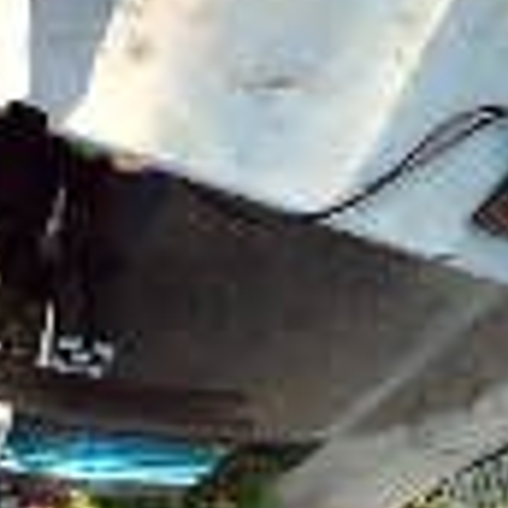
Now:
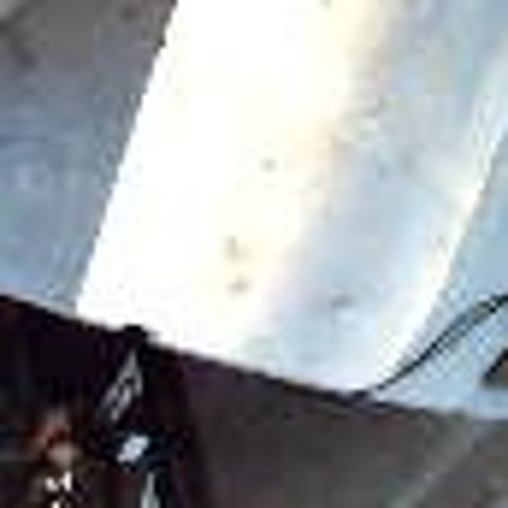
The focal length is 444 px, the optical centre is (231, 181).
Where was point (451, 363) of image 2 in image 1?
[429, 189]
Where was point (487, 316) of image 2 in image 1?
[472, 131]
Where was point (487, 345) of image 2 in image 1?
[474, 174]
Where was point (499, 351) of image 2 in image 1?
[489, 185]
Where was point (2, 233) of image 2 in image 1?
out of view
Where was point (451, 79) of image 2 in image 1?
out of view
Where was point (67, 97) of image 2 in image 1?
out of view
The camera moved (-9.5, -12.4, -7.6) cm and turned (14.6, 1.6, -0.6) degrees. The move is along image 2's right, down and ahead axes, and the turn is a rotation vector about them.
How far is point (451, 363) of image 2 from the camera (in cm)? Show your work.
Same point in image 1: (429, 189)
Lens distortion: too large to triangulate
Estimated depth ≈ 60.8 cm
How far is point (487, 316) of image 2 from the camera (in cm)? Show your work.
Same point in image 1: (472, 131)
Lens distortion: too large to triangulate
Estimated depth ≈ 57.7 cm
